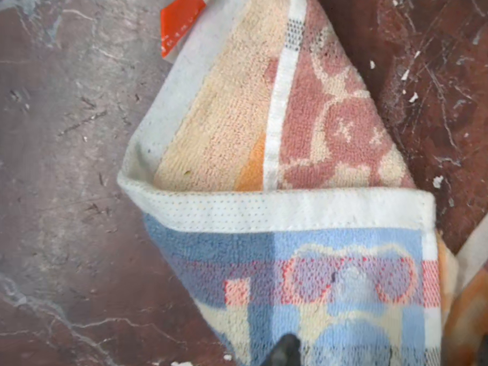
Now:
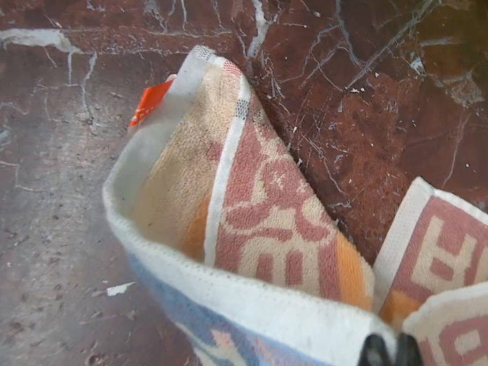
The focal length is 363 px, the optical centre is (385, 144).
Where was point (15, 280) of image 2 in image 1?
[93, 158]
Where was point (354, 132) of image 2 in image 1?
[485, 75]
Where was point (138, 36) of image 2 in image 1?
out of view
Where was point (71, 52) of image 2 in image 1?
out of view
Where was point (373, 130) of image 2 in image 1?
out of view
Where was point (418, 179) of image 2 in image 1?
out of view
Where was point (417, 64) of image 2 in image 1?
out of view
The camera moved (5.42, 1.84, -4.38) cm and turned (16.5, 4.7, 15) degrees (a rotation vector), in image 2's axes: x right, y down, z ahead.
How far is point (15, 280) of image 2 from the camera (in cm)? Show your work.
Same point in image 1: (93, 158)
Lens distortion: small, but non-square pixels can throw off triangulation
Depth by eye: about 17.4 cm
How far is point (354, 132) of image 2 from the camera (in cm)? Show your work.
Same point in image 1: (485, 75)
Lens distortion: small, but non-square pixels can throw off triangulation
Depth by eye: about 24.1 cm
